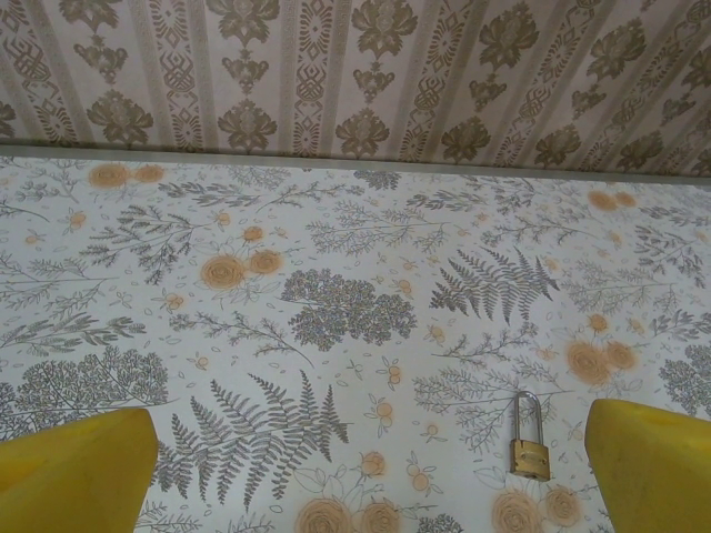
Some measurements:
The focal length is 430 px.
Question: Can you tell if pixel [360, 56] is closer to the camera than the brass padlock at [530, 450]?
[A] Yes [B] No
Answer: [B] No

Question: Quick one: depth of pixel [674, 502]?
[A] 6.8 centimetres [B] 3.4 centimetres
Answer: [A] 6.8 centimetres

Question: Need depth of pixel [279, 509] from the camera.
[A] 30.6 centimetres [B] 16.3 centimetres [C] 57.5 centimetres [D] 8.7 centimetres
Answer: [A] 30.6 centimetres

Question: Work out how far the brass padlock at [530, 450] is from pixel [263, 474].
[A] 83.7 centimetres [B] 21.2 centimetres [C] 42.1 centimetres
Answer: [B] 21.2 centimetres

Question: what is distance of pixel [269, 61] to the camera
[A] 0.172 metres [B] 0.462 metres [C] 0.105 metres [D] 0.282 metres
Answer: [B] 0.462 metres

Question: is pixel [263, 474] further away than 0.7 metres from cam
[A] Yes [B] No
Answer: [B] No

